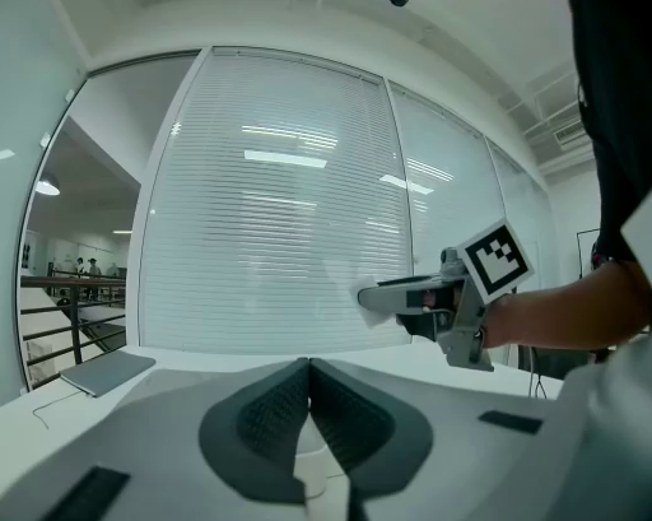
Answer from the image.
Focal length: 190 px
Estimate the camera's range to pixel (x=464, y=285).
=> about 18.7 centimetres
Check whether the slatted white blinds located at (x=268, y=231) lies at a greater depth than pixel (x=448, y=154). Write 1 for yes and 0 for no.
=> 0
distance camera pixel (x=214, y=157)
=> about 60.8 centimetres
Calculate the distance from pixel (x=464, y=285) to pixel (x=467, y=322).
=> about 4.1 centimetres
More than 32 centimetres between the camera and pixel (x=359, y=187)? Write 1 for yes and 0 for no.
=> 1
